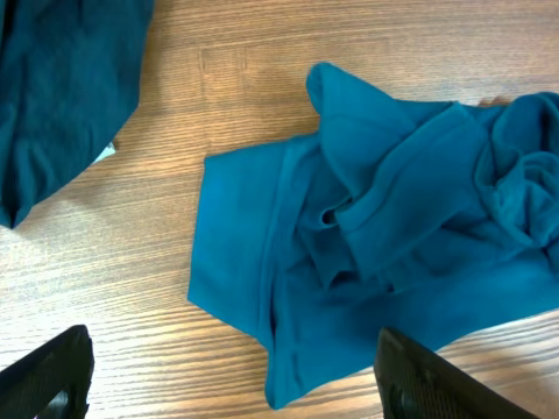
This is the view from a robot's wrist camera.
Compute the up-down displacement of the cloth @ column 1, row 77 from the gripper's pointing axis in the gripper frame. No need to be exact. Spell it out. Up: five centimetres.
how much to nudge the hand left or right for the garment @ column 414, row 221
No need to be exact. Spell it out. Right: sixteen centimetres.
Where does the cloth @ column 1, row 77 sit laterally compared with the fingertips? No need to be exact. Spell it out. Left: thirteen centimetres.
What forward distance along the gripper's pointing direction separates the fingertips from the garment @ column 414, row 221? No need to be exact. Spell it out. Twenty-three centimetres.
